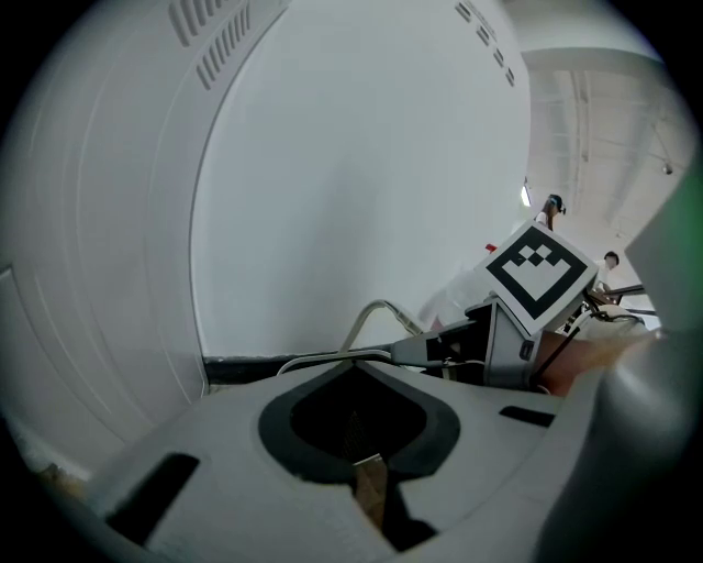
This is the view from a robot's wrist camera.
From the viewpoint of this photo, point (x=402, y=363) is 6.2 in away.
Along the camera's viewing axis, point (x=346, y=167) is 10.3 in out.
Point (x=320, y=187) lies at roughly 10.2 in from the camera.
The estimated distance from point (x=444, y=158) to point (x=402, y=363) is 18.5 in.
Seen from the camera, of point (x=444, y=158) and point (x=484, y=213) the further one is point (x=484, y=213).
